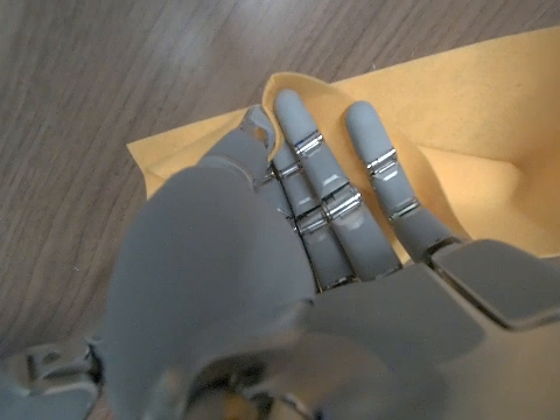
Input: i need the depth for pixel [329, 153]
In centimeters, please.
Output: 10.8 centimeters.
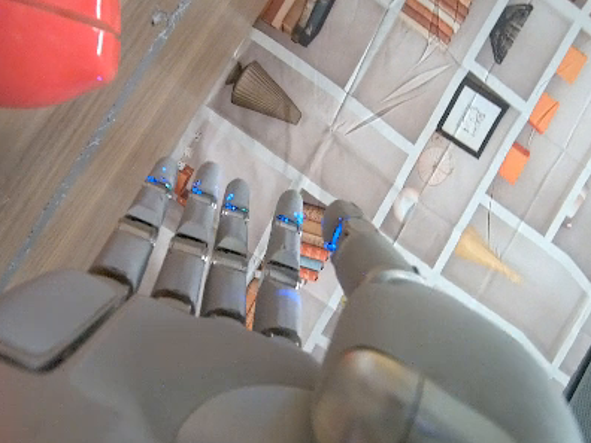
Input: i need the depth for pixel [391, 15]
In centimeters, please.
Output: 61.4 centimeters.
